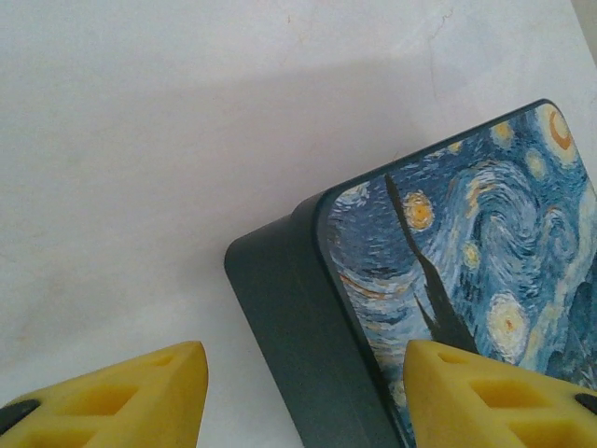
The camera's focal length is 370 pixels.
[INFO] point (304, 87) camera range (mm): 198
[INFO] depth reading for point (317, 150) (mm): 194
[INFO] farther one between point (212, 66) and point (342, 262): point (212, 66)
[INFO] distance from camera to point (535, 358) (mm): 131
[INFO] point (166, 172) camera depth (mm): 150
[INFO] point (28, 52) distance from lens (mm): 132
